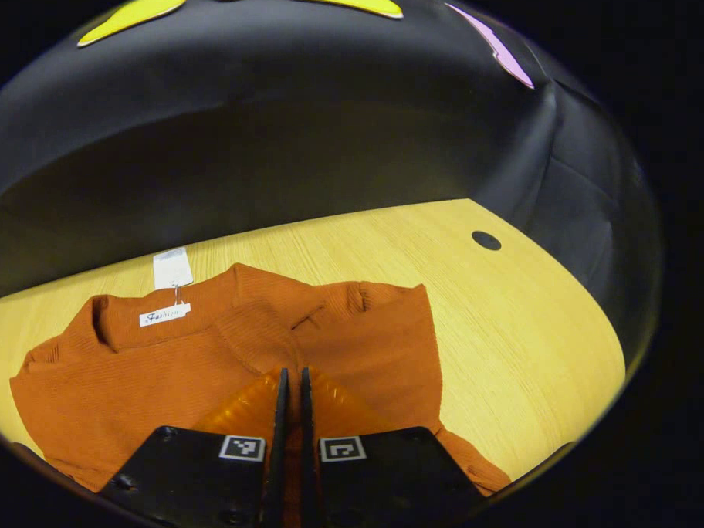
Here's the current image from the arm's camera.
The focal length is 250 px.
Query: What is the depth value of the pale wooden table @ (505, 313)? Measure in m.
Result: Approx. 0.253 m.
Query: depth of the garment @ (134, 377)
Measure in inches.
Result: Approx. 4.6 in.
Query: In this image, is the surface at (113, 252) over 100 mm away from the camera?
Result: Yes.
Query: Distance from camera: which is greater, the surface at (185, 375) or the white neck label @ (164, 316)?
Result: The white neck label @ (164, 316).
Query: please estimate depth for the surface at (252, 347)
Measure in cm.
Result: Approx. 15.7 cm.
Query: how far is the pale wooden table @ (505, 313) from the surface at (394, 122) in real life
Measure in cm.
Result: Approx. 30.5 cm.
